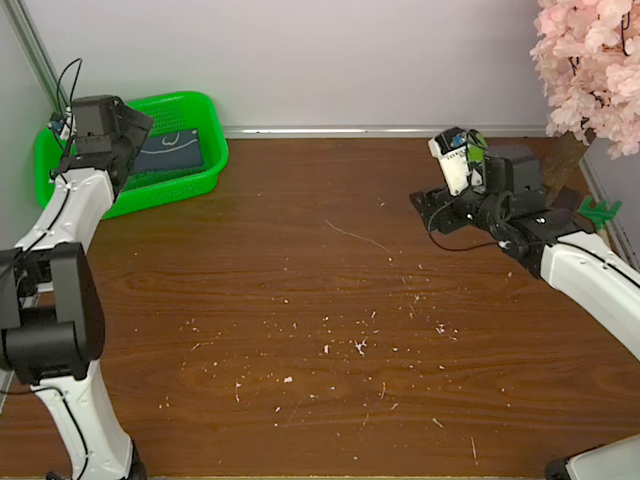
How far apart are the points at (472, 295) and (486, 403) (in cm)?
18.6
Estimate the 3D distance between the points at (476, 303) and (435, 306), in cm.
7.4
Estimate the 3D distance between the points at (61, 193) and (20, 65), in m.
0.565
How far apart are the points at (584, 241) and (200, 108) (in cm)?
84.5
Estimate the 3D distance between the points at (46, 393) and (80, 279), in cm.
13.6
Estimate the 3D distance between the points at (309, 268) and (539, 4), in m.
0.587
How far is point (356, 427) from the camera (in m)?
0.826
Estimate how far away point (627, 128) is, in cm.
81.5
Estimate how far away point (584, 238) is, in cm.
58.8
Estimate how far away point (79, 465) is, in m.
0.618
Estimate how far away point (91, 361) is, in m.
0.535
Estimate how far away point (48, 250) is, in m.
0.538
